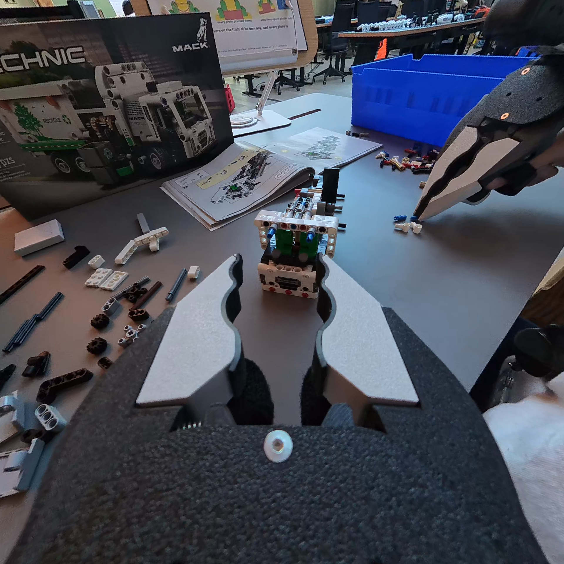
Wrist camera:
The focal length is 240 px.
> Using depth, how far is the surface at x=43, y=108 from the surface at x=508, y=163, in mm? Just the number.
526
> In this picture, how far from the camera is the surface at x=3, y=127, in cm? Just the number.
28.6
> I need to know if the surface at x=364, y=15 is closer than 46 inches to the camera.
No.
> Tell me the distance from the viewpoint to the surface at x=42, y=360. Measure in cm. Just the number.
18.9
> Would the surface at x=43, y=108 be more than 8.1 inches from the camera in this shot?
Yes.
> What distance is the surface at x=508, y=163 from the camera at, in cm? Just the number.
22.0
